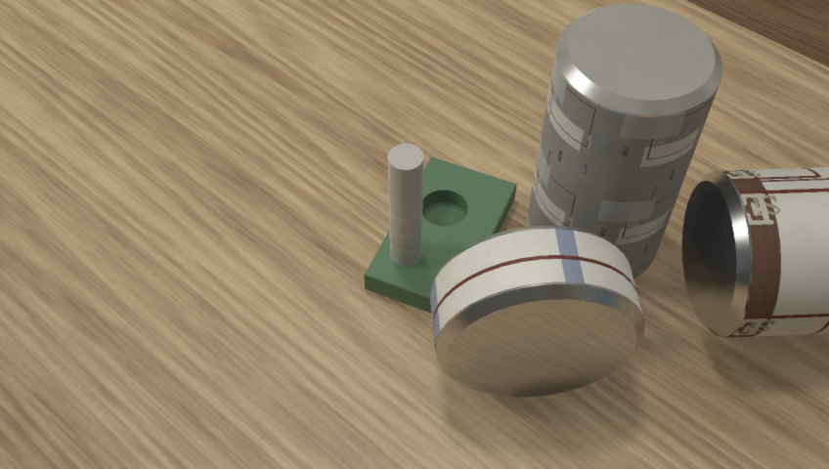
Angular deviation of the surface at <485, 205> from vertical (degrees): 90°
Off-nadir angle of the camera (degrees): 38°
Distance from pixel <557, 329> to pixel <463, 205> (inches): 5 inches
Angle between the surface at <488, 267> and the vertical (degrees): 61°
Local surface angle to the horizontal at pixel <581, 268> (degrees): 17°
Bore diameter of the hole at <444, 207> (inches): 1 inch
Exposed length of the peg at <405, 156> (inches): 3 inches
